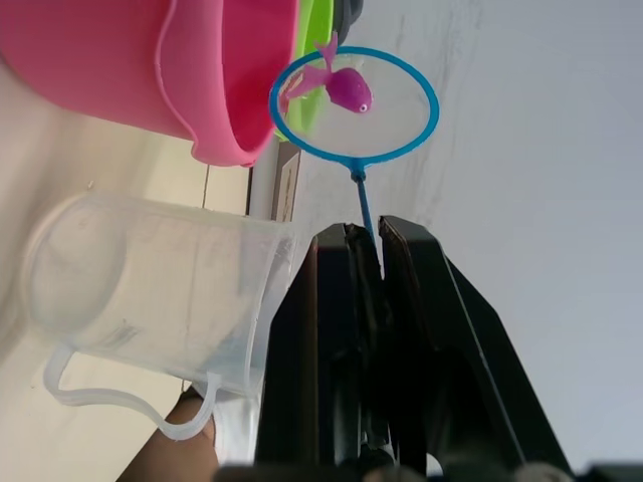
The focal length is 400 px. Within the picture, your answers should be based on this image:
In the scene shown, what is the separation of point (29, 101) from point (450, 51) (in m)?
0.631

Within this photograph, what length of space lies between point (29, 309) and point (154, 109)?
132mm

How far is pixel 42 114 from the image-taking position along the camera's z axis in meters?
0.183

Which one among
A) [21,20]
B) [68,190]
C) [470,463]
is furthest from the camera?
[68,190]

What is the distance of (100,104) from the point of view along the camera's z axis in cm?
16.6

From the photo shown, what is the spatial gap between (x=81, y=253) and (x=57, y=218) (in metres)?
0.022

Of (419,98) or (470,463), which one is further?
(419,98)

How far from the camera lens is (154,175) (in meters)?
0.291

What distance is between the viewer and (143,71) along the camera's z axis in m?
0.142

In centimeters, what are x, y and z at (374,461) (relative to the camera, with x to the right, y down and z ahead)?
(1.0, 4.2, 7.2)

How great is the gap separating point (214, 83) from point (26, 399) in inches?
8.05

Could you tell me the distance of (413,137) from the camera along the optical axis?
0.177 metres

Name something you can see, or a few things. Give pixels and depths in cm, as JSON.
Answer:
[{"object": "magenta fish", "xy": [346, 87], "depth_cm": 18.0}]

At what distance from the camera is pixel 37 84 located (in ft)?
0.539

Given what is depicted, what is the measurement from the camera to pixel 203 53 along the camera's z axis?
13.8cm

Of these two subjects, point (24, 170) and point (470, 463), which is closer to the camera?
point (470, 463)

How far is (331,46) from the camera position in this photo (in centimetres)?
18.4

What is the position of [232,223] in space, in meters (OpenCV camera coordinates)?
(-0.046, -0.007, 0.209)
